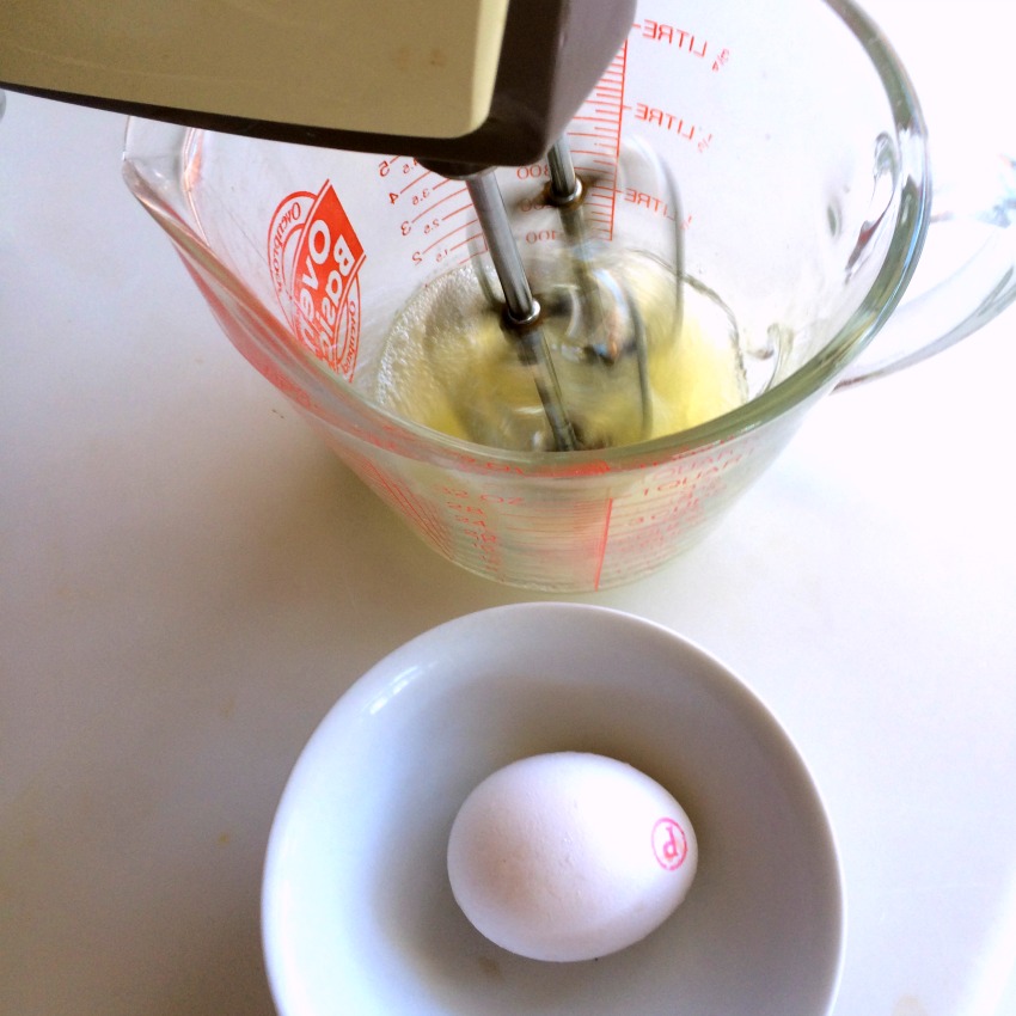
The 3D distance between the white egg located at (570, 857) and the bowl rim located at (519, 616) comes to 0.06m.
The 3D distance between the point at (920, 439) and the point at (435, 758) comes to 0.17m.
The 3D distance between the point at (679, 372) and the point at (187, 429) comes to 0.15m.
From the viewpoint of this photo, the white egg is 0.31m away.
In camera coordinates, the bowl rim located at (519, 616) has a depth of 0.33m.
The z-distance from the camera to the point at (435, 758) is 0.34m.
